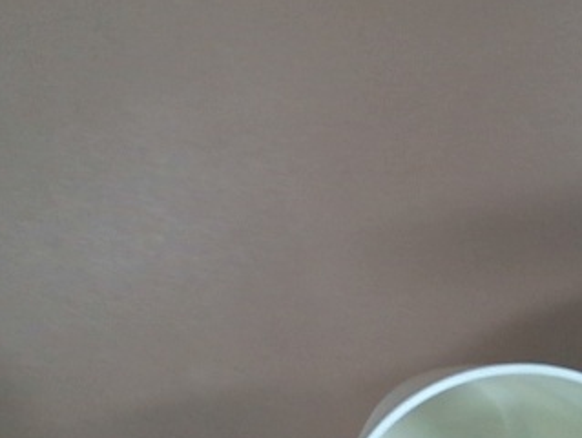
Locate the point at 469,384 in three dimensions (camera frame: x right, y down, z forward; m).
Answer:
(0.054, 0.050, 0.206)

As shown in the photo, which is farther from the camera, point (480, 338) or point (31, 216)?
point (31, 216)

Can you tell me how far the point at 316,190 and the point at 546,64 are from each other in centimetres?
12.0

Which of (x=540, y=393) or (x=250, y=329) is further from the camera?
(x=250, y=329)

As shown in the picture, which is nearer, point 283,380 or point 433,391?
point 433,391

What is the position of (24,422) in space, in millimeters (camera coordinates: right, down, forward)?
(-123, 95, 341)

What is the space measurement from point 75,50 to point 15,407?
16.7 cm

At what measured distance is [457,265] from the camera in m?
0.318

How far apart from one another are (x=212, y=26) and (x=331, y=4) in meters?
0.054

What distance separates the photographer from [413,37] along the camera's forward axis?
12.68 inches

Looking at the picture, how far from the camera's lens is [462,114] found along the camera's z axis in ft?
1.047

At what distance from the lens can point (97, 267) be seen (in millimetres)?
338

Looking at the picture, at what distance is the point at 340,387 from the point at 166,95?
6.10 inches

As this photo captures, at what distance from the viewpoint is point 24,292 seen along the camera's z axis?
1.120 ft

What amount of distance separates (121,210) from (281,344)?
0.095 meters

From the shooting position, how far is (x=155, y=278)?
335 mm

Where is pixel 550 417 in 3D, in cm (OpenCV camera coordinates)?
(7.3, 5.6, 18.8)

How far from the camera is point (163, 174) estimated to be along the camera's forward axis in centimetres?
33.5

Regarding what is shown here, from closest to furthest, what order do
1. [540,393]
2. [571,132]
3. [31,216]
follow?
[540,393]
[571,132]
[31,216]

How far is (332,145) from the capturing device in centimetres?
32.6

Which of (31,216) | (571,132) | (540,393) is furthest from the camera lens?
(31,216)

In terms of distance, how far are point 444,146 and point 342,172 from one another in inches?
1.89

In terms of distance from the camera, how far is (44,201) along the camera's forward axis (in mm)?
341
